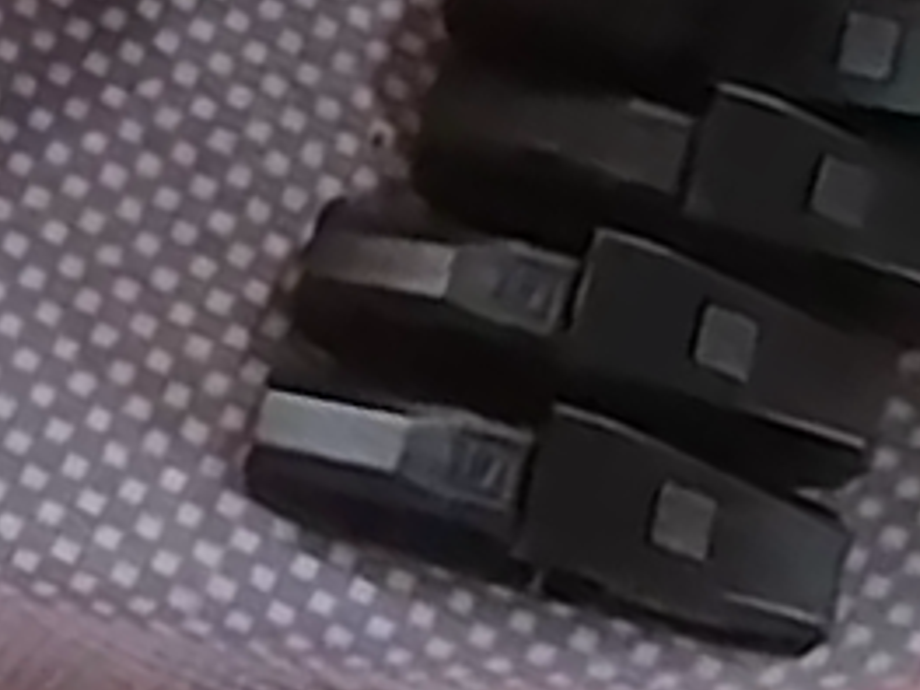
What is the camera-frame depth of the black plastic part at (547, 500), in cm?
25.5
